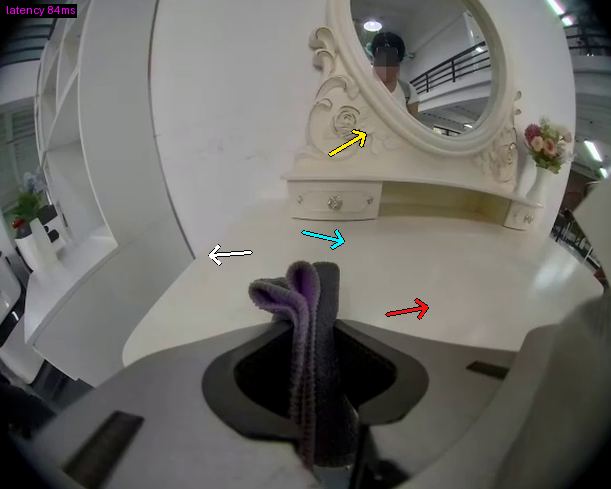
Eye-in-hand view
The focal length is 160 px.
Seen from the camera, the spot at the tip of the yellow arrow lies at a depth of 0.30 m.
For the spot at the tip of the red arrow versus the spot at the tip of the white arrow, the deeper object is the spot at the tip of the white arrow.
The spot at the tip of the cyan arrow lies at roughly 0.24 m from the camera.
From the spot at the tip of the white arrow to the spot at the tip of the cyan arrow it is 0.21 m.
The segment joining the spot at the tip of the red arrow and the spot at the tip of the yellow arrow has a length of 0.35 m.
